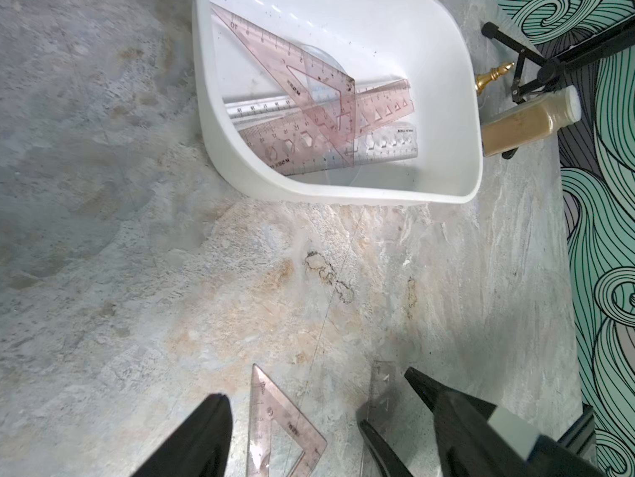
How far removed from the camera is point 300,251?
0.710 ft

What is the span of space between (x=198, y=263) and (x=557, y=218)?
67.9cm

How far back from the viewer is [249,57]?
0.208 m

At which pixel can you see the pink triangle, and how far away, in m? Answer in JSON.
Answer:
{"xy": [279, 441], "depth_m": 0.192}

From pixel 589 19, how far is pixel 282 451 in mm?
867

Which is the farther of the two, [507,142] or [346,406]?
[507,142]

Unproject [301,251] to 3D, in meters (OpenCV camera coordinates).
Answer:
(-0.011, 0.010, 0.217)

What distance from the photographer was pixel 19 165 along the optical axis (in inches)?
5.52

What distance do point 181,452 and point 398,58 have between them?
0.327 metres

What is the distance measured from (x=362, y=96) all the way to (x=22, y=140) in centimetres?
23.0

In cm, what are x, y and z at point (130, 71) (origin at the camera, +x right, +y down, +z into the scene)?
(-10.5, -8.8, 16.9)

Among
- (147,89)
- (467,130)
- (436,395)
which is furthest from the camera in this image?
(467,130)

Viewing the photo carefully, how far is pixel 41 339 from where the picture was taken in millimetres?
137

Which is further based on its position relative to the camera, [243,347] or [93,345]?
[243,347]

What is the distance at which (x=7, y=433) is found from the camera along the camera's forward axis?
12.8 centimetres

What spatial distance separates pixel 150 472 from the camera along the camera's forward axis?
0.209ft

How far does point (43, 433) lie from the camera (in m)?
0.133

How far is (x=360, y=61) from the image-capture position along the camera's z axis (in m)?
0.268
